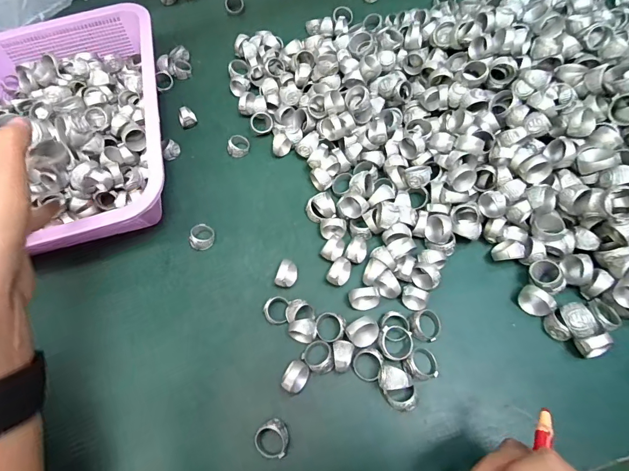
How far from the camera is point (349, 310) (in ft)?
1.20

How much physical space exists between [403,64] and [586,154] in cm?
20.8

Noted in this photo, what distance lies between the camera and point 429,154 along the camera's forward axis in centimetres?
40.4

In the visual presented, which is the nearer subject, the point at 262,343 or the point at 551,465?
the point at 551,465

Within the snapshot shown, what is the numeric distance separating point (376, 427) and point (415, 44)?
38.4cm

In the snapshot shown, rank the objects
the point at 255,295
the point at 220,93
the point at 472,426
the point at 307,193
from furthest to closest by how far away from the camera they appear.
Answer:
the point at 220,93 > the point at 307,193 > the point at 255,295 > the point at 472,426

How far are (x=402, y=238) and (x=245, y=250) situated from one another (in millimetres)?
154

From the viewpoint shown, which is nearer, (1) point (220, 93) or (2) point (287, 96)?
(2) point (287, 96)

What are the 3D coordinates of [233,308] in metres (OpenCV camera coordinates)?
(-0.077, 0.068, 0.370)

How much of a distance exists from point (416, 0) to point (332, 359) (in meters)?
0.49

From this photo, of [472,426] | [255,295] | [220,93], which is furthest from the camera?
[220,93]

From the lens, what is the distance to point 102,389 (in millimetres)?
342

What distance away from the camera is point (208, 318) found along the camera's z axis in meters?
0.37

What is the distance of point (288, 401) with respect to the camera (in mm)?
333

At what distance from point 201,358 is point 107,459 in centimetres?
10.3

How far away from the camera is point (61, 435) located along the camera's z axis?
321 mm

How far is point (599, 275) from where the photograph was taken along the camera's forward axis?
1.144 feet

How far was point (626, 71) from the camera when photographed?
0.35 metres

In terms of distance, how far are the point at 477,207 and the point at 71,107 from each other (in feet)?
1.41

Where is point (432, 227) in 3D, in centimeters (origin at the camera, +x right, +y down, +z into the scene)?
(11.1, -0.9, 38.1)

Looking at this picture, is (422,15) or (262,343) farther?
(422,15)

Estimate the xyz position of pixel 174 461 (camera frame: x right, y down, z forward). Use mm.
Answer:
(-114, 183, 325)

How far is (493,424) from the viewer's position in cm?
32.2
